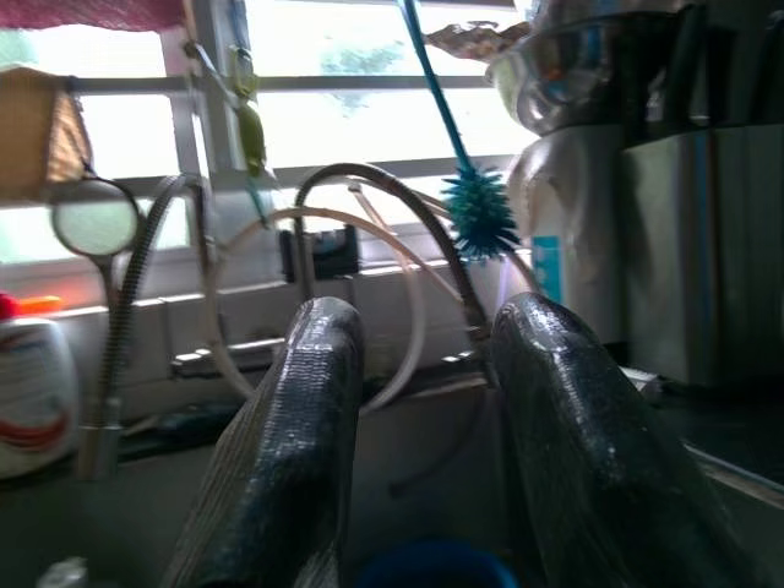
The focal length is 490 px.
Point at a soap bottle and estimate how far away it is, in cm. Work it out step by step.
Position in the image: (31, 392)
Edges: (39, 319), (39, 468)
Size in the image = 468 - 319 = 149 px
Real size ≈ 13.3 cm
Depth = focal length * real size / size in the image = 490 * 13.3 / 149 = 43.7 cm
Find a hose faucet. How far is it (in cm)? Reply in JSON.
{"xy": [392, 234], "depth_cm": 51.8}
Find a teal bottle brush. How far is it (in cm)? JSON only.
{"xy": [478, 208], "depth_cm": 43.1}
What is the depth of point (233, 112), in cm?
48.4
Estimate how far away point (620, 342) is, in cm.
51.4
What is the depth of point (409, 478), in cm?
54.7
